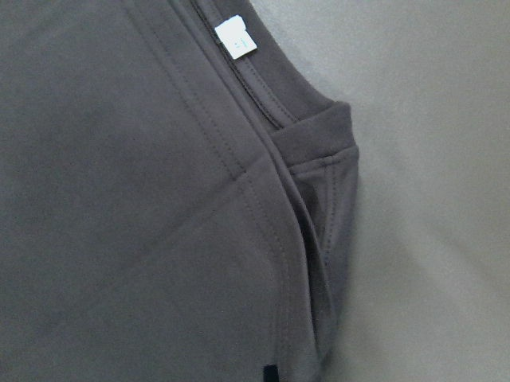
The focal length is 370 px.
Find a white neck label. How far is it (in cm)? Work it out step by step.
Pixel: (236, 37)
Edges: (223, 44), (246, 31)
Span in pixels = sqrt((246 - 223)**2 + (44 - 31)**2) = 26 px
Real span ~ 1.2 cm
Depth = focal length * real span / span in pixels = 370 * 1.2 / 26 = 17.1 cm
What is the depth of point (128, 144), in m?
0.173
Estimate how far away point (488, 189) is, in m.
0.162
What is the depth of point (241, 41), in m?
0.171
